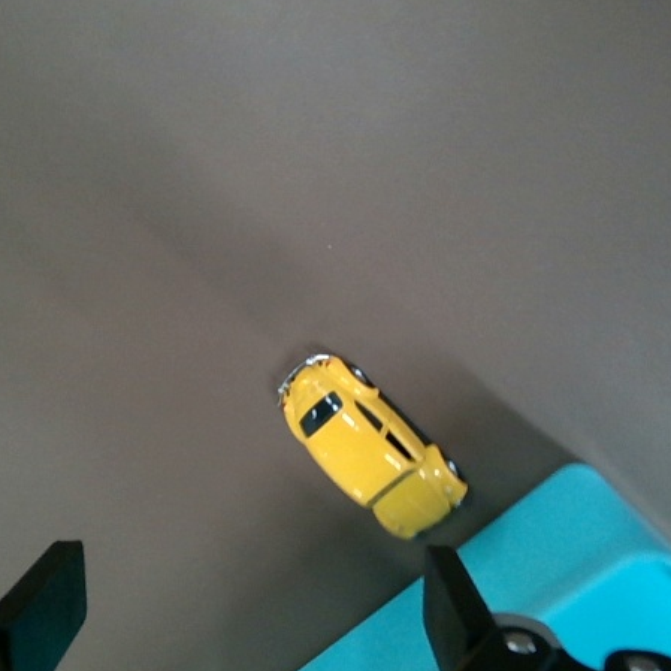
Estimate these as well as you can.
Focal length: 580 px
> Can you estimate how wide the yellow beetle car actually is? Use a full sentence.
The span of the yellow beetle car from edge to edge is 4.8 centimeters.
> Length of the yellow beetle car (longest side)? Use a full sentence.
The real-world length of the yellow beetle car comes to approximately 10.7 centimeters.
